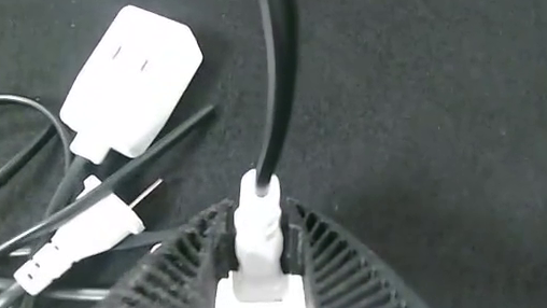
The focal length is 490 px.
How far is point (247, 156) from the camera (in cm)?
17.4
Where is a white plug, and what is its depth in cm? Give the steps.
Pixel: (131, 83)
Edges: (86, 157), (169, 19)
Apparent size = √((169 − 86)² + (157 − 19)²) = 161 px
True size ≈ 5.5 cm
Depth = focal length × true size / apparent size = 490 × 5.5 / 161 = 16.7 cm
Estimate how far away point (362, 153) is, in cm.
16.9
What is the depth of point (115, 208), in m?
0.156
